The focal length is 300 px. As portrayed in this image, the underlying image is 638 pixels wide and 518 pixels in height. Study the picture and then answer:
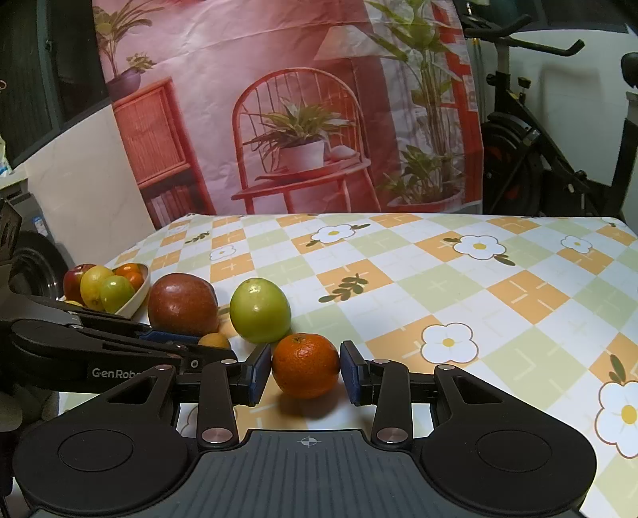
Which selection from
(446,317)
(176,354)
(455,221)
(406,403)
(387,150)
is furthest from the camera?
(387,150)

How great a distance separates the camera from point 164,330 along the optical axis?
0.683 feet

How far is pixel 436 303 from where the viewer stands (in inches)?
8.28

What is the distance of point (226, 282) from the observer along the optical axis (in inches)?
12.68

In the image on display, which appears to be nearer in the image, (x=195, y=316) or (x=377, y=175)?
(x=195, y=316)

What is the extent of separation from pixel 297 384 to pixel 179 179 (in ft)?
2.759

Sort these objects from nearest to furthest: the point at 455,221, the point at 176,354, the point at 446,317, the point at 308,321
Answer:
the point at 176,354, the point at 446,317, the point at 308,321, the point at 455,221

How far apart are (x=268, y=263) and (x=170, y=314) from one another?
0.495 feet

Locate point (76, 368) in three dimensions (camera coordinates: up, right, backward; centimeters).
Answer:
(-3.6, -9.1, -8.8)

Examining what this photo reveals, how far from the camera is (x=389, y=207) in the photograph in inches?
39.29

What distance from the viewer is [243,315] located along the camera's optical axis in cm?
20.3

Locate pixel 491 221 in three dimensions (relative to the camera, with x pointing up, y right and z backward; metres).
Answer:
(0.070, 0.226, -0.306)

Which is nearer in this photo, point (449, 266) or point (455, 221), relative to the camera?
point (449, 266)

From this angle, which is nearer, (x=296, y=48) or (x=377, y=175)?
(x=296, y=48)

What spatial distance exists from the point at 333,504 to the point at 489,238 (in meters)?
0.314

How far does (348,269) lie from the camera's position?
0.287 meters

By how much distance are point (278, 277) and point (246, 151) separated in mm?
656

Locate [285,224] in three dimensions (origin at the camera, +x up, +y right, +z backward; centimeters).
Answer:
(8.2, -3.0, -44.4)

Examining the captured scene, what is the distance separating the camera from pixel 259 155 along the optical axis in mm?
833

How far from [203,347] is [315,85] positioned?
857 millimetres

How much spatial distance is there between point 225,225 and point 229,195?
1.311ft

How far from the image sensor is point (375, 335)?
0.200 meters

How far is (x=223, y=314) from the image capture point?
10.65 inches
